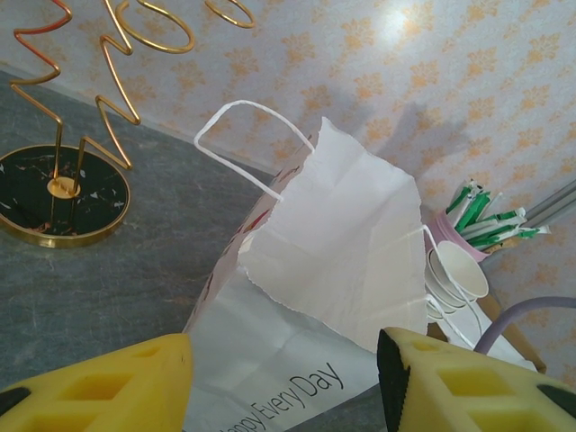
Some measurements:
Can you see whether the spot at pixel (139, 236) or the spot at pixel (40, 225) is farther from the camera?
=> the spot at pixel (139, 236)
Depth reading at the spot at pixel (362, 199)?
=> 14.5 inches
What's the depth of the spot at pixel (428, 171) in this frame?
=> 30.1 inches
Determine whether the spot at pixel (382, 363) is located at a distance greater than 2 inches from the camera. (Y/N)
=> Y
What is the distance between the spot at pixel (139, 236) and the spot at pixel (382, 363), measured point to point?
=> 17.4 inches
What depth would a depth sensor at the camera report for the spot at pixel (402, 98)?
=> 25.1 inches
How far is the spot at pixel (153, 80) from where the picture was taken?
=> 23.6 inches
